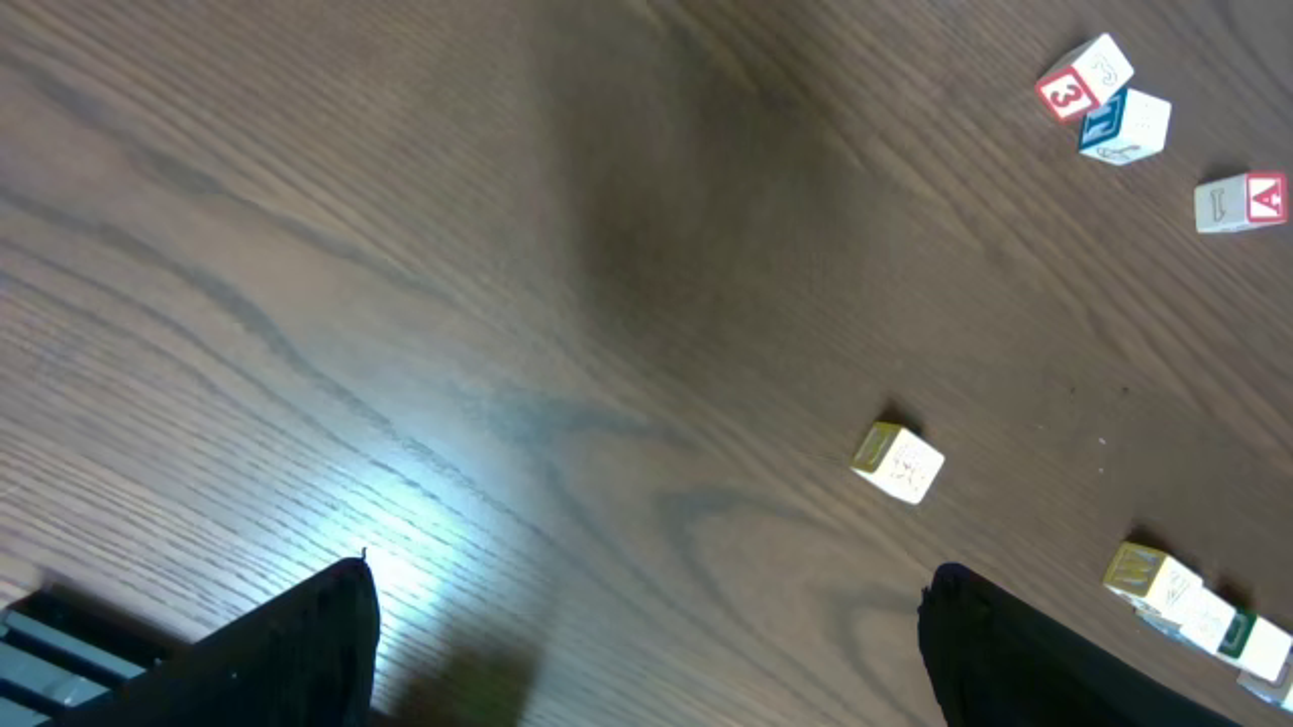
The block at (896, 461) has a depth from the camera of 0.340 m.
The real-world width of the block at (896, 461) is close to 0.040 m.
